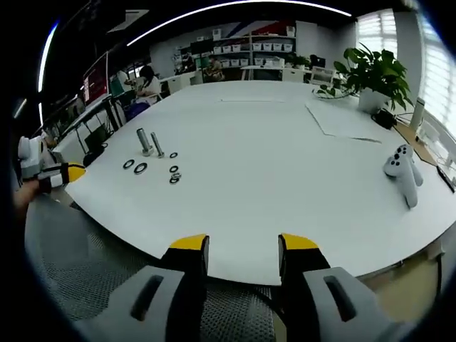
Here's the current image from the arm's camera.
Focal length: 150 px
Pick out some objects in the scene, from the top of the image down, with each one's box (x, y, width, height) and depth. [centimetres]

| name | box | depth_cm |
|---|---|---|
| white storage bin | [253, 43, 8, 8] | 370.9 |
| white storage bin | [273, 43, 9, 8] | 355.9 |
| white chair | [310, 66, 25, 20] | 211.0 |
| black rubber ring | [134, 162, 13, 13] | 28.9 |

